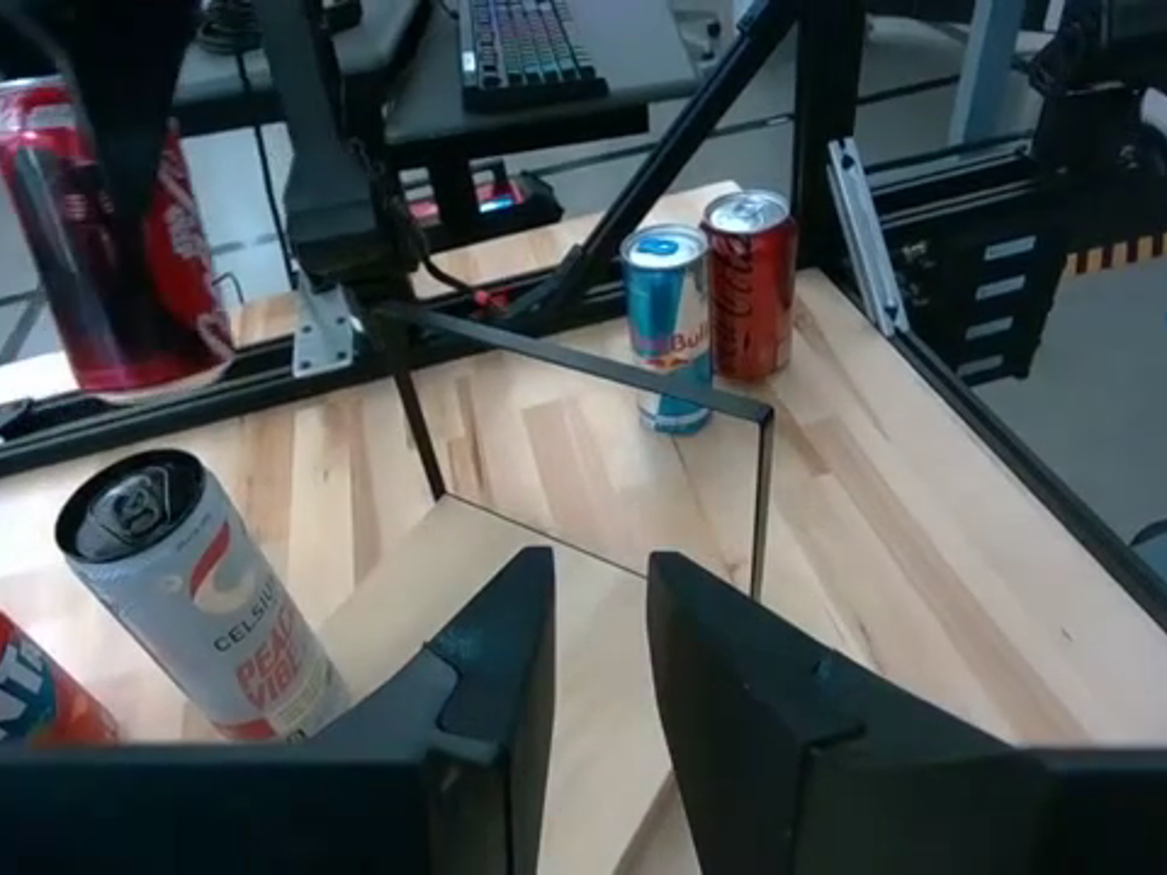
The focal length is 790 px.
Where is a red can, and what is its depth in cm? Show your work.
Pixel: (125, 271)
Edges: (32, 253), (196, 207)
Size in the image = sqrt((196 - 32)^2 + (253 - 207)^2) = 170 px
Real size: about 6.2 cm
Depth = focal length * real size / size in the image = 790 * 6.2 / 170 = 28.8 cm
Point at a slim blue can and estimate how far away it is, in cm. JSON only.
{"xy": [660, 251], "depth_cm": 47.0}
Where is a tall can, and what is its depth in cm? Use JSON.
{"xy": [164, 555], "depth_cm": 26.7}
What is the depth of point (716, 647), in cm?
7.5
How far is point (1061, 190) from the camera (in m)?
0.655
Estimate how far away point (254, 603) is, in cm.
30.4
